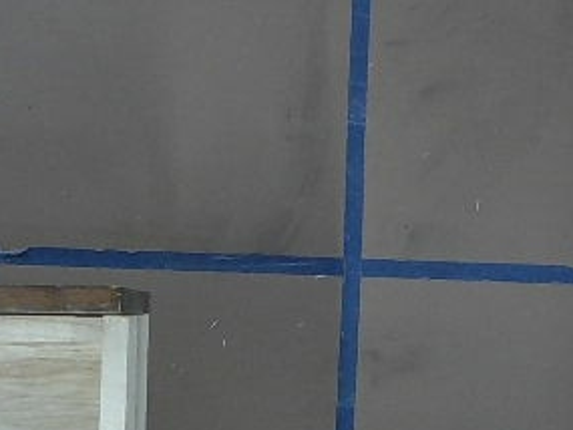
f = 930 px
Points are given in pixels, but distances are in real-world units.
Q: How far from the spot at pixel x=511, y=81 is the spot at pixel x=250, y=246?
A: Just about 6.4 in.
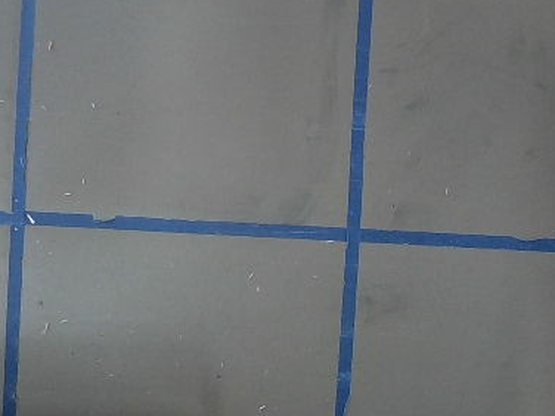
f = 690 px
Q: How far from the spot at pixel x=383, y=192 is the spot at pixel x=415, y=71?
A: Just about 3.6 in.
